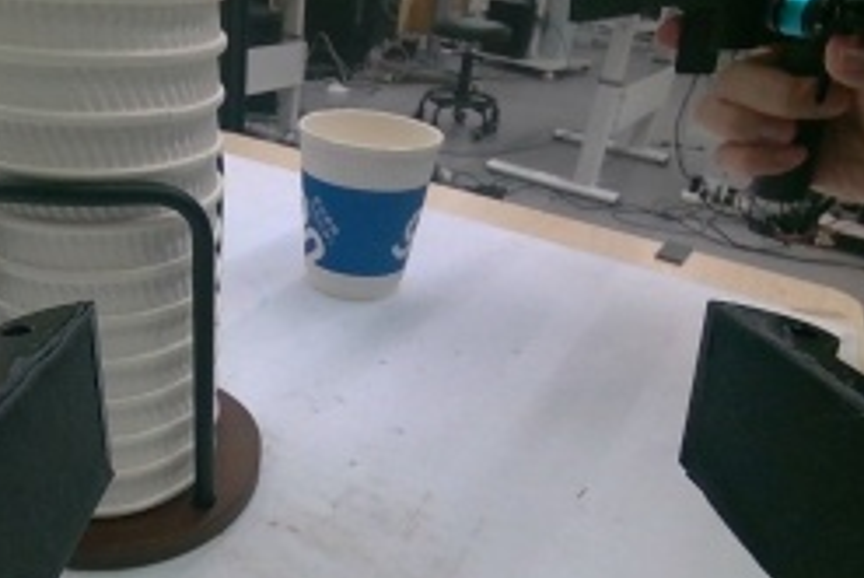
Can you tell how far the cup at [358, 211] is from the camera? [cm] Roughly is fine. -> Close to 40 cm.
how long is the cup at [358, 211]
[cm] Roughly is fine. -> 11 cm or so.
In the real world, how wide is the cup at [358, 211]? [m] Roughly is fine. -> I'd say 0.06 m.
